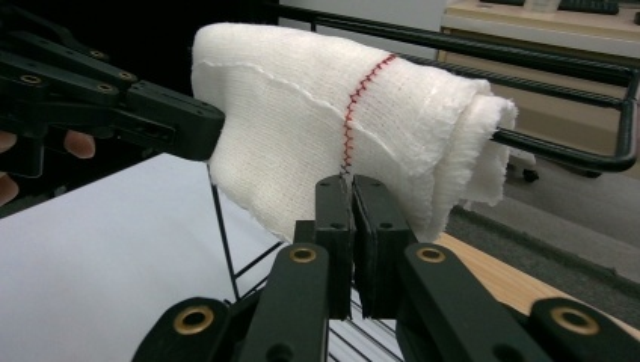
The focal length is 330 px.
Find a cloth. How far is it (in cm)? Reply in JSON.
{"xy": [302, 113], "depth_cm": 12.8}
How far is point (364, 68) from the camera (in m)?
0.116
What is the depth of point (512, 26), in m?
1.038
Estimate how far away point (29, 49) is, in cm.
13.6
